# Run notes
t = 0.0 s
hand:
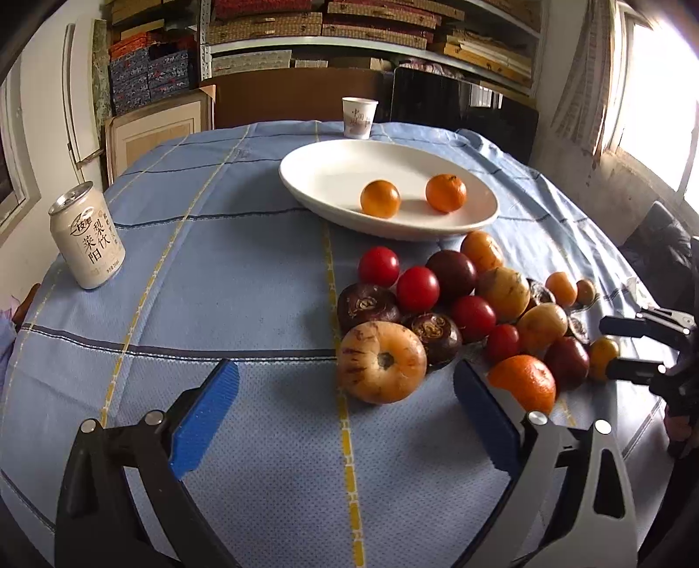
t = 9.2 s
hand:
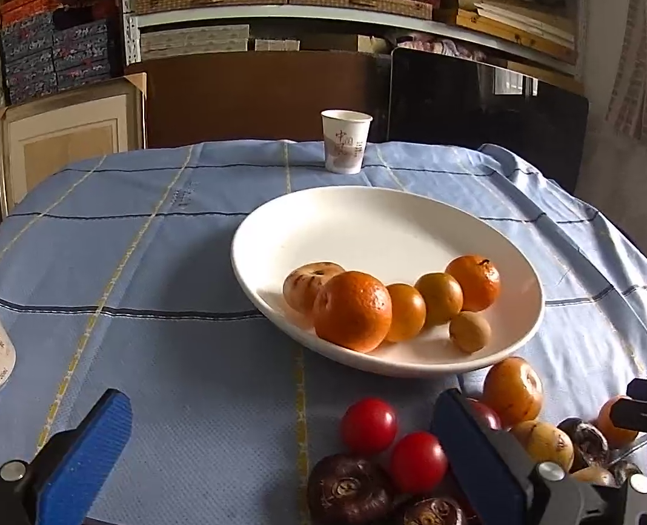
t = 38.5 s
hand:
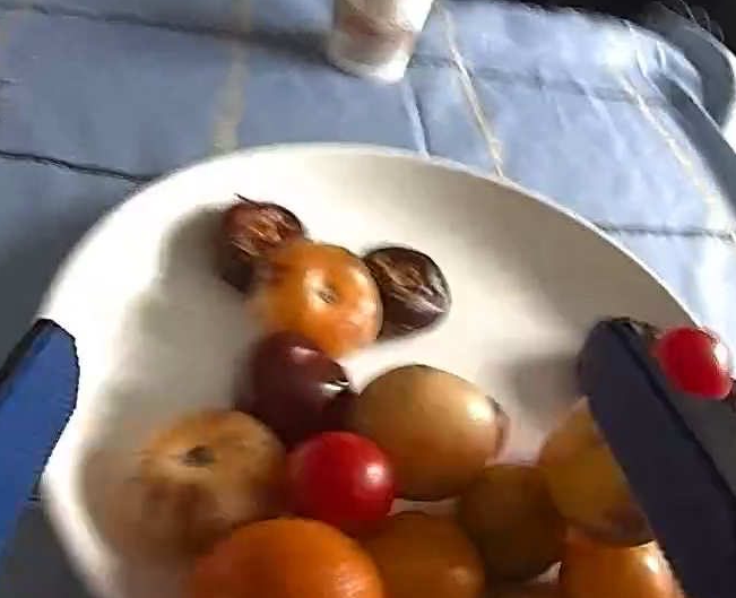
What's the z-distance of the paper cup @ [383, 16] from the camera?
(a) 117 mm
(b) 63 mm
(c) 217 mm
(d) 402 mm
d
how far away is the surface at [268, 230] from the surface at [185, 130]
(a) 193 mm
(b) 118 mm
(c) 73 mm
b
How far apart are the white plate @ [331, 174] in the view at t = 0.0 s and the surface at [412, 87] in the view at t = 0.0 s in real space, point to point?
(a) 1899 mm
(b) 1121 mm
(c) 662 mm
b
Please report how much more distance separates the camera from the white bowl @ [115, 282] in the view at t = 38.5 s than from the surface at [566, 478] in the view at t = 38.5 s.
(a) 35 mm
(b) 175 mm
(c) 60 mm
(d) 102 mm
c
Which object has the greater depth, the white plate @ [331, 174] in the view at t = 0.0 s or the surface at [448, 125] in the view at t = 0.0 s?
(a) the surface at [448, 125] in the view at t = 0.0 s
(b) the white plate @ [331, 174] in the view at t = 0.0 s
a
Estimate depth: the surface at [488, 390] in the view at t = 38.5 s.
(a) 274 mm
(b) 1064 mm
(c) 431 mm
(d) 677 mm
a
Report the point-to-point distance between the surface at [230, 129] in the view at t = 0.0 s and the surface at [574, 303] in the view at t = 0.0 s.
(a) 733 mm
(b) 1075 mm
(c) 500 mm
a
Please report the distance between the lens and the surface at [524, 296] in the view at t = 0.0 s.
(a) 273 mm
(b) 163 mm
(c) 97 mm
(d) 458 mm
b
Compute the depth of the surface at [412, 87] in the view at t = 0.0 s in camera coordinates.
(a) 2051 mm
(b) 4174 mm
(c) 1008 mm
c
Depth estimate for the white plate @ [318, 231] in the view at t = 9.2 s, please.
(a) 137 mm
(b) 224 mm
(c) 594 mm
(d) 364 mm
d
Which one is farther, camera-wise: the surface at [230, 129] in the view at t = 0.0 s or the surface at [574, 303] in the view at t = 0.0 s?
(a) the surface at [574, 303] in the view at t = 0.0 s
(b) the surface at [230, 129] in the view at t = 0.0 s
b
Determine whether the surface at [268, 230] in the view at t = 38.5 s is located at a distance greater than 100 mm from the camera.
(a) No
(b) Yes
b
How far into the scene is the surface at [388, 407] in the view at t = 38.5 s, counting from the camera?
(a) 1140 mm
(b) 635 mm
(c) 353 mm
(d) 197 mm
d
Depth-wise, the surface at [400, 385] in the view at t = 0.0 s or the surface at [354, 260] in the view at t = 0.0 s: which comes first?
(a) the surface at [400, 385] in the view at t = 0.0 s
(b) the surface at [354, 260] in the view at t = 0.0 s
a
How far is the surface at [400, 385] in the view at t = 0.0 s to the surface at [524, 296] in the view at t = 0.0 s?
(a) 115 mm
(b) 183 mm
a
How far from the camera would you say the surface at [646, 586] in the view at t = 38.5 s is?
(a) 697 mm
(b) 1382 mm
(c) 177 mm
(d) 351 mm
c
